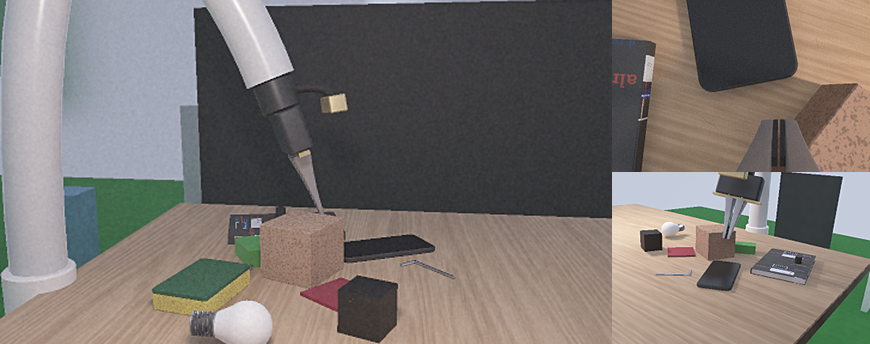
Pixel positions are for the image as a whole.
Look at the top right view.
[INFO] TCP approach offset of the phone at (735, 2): 7.3 centimeters
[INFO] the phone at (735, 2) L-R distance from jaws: Left by 3.3 centimeters
